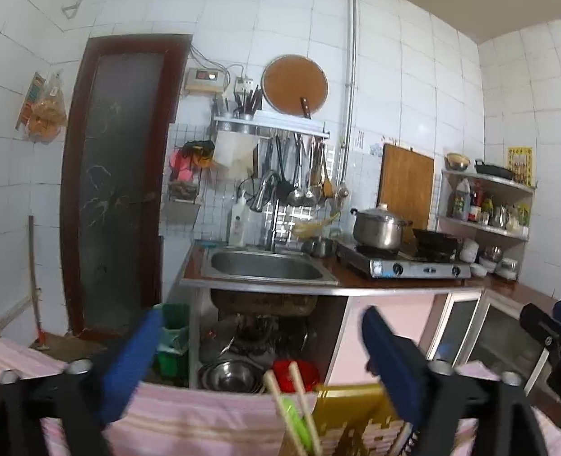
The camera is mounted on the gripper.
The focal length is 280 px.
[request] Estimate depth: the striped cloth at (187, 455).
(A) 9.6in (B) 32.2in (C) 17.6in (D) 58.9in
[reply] (A)
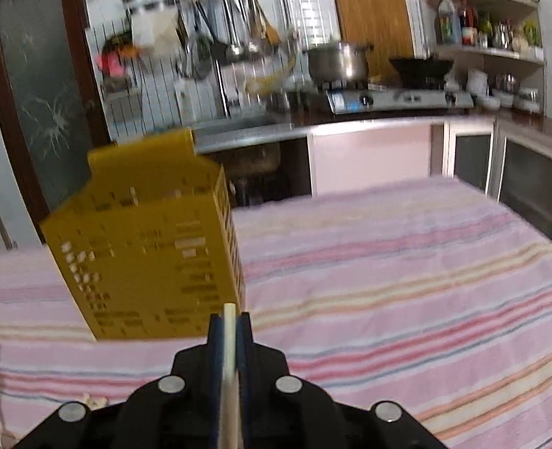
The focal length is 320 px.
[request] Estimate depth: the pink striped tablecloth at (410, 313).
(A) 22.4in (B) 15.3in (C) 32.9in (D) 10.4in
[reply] (D)
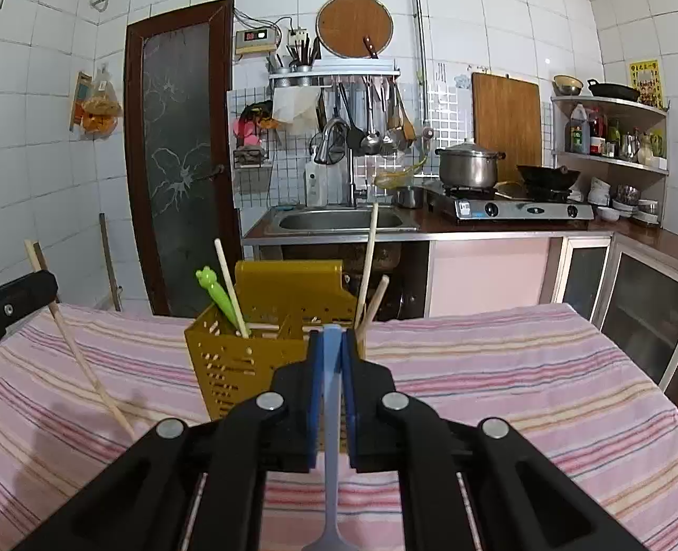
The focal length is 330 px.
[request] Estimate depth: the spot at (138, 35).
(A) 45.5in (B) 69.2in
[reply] (A)
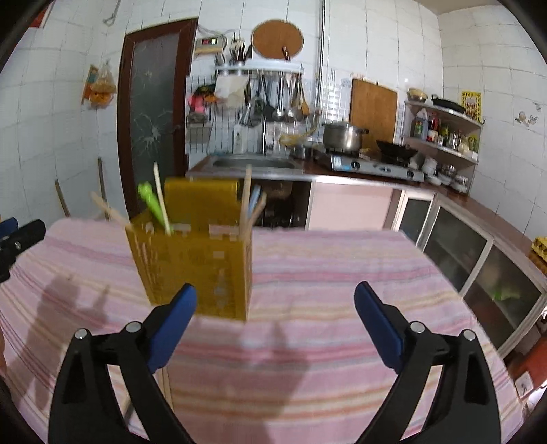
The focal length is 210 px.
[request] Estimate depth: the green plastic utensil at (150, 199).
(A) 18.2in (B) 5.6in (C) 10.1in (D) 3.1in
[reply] (C)
